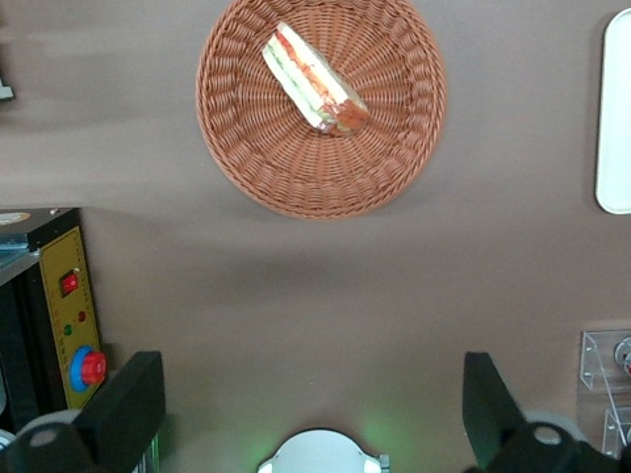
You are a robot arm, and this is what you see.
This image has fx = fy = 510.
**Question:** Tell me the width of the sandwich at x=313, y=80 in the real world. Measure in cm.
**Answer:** about 5.4cm

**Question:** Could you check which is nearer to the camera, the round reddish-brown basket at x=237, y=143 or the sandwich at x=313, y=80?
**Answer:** the sandwich

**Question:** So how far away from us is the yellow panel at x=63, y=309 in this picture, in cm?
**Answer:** about 61.9cm

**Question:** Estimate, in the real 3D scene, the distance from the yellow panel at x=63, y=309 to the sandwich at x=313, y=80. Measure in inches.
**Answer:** about 16.3in

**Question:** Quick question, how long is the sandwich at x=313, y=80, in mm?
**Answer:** about 146mm

